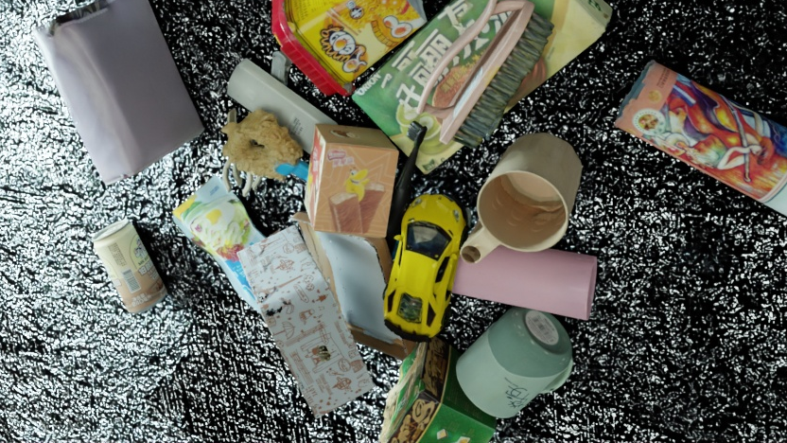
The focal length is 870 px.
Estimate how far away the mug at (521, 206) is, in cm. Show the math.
Opposite edges: (568, 143), (465, 260)
True span across the line of sight ≈ 15.4 cm
Span in the image = sqrt((568 - 465)^2 + (260 - 143)^2) = 156 px
Depth = focal length * true span / span in the image = 870 * 15.4 / 156 = 85.9 cm
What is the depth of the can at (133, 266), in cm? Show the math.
Opposite edges: (107, 226), (151, 307)
True span across the line of sight ≈ 12.3 cm
Span in the image = sqrt((151 - 107)^2 + (307 - 226)^2) = 92 px
Depth = focal length * true span / span in the image = 870 * 12.3 / 92 = 116.3 cm
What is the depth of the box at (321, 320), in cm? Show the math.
Opposite edges: (267, 236), (367, 392)
True span across the line of sight ≈ 20.9 cm
Span in the image = sqrt((367 - 267)^2 + (392 - 236)^2) = 185 px
Depth = focal length * true span / span in the image = 870 * 20.9 / 185 = 98.3 cm
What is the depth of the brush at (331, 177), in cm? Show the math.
Opposite edges: (223, 153), (394, 184)
True span across the line of sight ≈ 19.7 cm
Span in the image = sqrt((394 - 223)^2 + (184 - 153)^2) = 174 px
Depth = focal length * true span / span in the image = 870 * 19.7 / 174 = 98.5 cm
